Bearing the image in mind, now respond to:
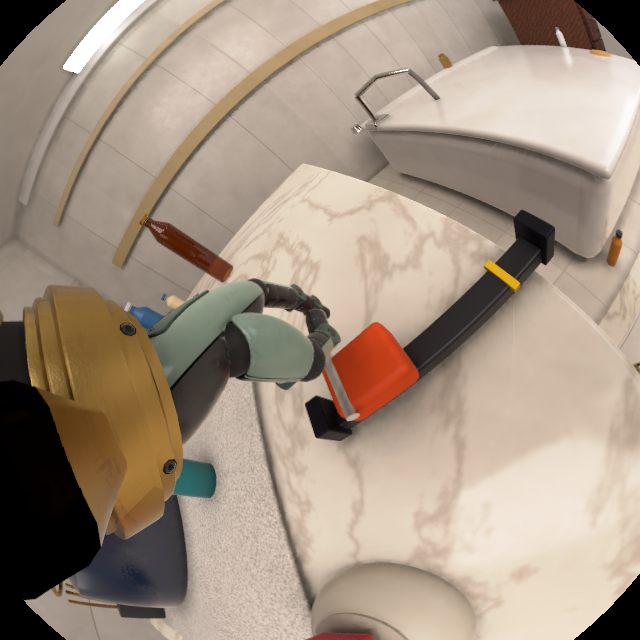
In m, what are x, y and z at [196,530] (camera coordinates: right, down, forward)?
(-0.202, 0.345, 0.261)

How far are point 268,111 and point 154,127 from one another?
2.410 ft

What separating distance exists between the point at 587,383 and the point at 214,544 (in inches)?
17.99

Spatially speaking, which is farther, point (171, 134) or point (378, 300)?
point (171, 134)

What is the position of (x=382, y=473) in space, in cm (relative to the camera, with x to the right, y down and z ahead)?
(5.2, 12.6, 17.1)

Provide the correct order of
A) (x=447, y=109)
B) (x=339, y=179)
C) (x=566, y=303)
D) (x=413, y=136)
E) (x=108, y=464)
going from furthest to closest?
(x=413, y=136) → (x=447, y=109) → (x=339, y=179) → (x=566, y=303) → (x=108, y=464)

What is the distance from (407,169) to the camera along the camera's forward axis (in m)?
1.191

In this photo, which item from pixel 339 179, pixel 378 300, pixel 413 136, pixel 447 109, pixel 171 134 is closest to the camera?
pixel 378 300

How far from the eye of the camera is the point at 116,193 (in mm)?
1093

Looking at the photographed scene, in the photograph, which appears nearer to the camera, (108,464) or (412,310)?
(108,464)

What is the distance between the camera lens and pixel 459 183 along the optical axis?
869mm

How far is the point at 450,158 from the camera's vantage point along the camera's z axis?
0.767 m

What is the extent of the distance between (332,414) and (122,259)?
75.48 inches

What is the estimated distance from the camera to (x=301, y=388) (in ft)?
0.911

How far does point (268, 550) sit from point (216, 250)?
1783 mm

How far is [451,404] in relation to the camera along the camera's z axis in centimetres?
16.3

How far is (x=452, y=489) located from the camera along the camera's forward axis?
130 millimetres

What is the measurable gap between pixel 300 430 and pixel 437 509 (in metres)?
0.163

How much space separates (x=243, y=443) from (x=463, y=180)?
1.183 metres

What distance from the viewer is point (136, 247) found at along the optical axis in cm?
138.5

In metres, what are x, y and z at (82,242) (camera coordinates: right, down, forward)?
(-1.774, -0.579, 1.159)

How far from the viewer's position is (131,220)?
48.02 inches
